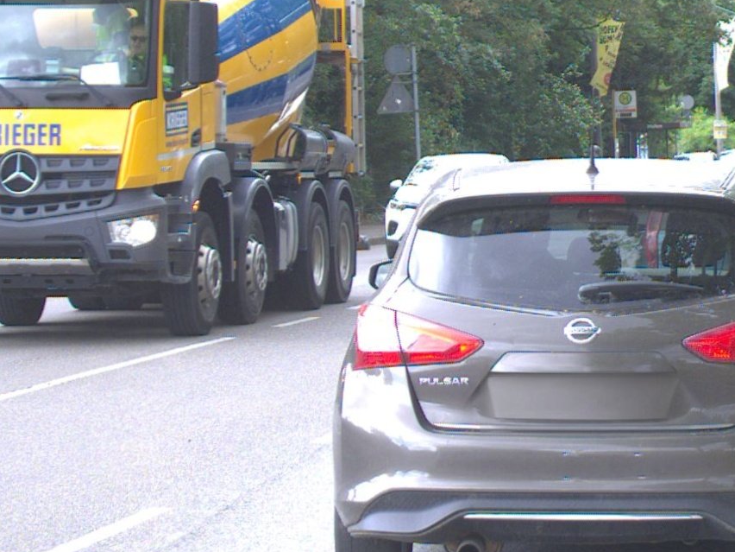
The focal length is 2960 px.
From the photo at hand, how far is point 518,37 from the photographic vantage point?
68669mm

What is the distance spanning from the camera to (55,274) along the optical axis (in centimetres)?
2456

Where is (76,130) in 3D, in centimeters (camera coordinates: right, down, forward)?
(-239, -119, 2442)

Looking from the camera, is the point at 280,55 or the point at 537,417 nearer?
the point at 537,417

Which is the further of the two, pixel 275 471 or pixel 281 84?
pixel 281 84

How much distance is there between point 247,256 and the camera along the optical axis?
2557 centimetres

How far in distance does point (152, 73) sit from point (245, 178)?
1.33 metres

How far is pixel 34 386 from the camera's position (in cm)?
1978

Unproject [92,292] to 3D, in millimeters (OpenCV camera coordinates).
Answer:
(-2402, 144, 25964)

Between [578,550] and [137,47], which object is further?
[137,47]

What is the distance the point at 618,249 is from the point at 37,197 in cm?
1530

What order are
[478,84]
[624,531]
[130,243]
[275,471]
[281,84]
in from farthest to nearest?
[478,84]
[281,84]
[130,243]
[275,471]
[624,531]

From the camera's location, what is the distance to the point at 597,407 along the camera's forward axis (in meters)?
9.55

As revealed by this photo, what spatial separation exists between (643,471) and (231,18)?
15.7m

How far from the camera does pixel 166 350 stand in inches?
923

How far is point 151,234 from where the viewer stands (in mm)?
24365

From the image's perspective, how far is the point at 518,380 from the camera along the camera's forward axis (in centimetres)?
952

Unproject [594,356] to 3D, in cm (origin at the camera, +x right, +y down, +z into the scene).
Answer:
(73, 26, 944)

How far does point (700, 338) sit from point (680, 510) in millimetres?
554

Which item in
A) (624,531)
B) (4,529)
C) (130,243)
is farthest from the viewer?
(130,243)

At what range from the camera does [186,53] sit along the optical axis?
82.7 feet

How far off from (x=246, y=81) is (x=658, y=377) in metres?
15.5

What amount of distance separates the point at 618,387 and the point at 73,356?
43.7ft
